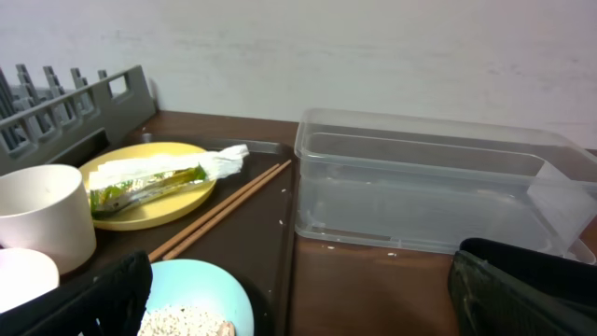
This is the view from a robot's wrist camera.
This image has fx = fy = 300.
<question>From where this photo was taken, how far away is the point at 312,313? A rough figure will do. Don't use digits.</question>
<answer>twenty-six centimetres</answer>
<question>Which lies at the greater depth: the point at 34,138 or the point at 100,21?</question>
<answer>the point at 100,21</answer>
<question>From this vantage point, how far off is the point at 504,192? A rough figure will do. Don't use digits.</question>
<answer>twenty-nine centimetres</answer>
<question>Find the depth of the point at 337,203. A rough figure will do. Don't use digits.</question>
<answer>thirty-two centimetres</answer>
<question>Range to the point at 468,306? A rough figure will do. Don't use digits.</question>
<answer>eight centimetres</answer>
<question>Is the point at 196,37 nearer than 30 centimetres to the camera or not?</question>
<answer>nope</answer>
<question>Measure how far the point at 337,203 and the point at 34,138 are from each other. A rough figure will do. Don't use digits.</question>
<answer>thirty-seven centimetres</answer>
